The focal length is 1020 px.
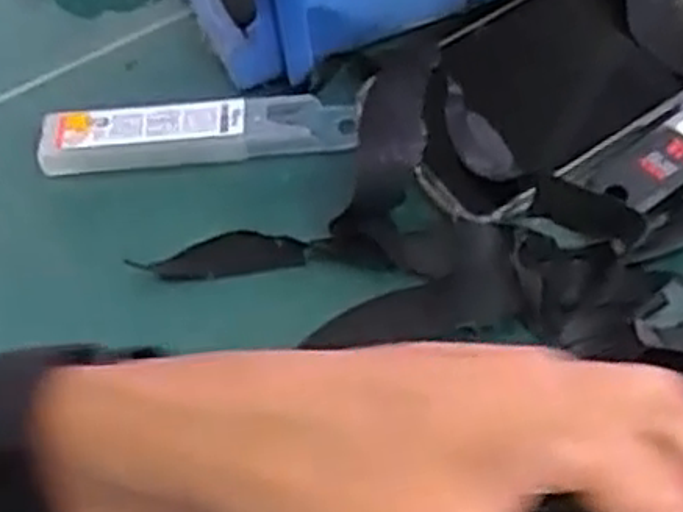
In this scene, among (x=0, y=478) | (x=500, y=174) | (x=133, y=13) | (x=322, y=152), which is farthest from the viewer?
(x=133, y=13)

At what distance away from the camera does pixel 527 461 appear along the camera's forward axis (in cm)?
21.1

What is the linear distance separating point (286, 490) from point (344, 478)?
1.1 centimetres

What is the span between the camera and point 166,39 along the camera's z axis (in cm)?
45.5

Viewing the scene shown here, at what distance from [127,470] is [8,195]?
0.243 metres

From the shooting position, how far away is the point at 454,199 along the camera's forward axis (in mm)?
375

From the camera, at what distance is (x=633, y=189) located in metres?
0.367

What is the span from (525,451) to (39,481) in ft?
0.333

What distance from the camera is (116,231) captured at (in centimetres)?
41.7

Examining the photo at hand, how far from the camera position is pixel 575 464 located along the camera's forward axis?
216 millimetres

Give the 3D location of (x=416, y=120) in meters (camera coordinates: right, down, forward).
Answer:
(0.028, -0.050, 0.378)

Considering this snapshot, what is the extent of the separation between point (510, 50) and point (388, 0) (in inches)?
2.18

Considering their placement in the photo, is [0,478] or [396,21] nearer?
[0,478]

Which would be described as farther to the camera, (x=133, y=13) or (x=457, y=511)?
(x=133, y=13)

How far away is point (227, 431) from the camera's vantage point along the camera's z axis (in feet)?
0.662

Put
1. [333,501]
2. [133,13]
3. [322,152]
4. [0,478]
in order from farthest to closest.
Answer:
[133,13] → [322,152] → [0,478] → [333,501]

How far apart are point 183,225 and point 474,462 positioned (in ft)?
0.777

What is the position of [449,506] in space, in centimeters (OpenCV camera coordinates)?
(2.1, 4.9, 19.9)

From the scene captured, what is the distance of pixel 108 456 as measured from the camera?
0.687 ft

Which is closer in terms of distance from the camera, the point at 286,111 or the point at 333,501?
the point at 333,501

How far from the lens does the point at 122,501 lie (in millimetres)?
215

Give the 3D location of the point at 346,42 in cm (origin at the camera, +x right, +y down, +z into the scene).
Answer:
(0.2, -9.2, 43.9)
